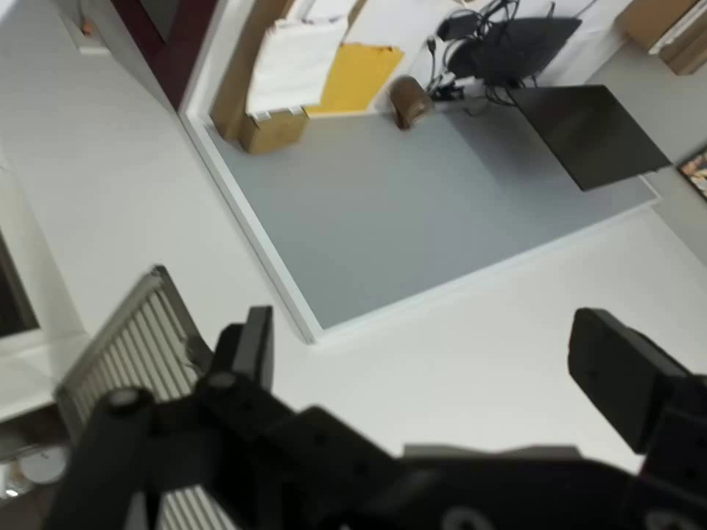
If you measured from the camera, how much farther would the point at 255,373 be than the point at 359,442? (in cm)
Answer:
3.1 cm.
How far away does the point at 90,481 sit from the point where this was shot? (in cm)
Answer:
8.3 cm.
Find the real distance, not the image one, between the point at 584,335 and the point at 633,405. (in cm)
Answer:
2.6 cm.
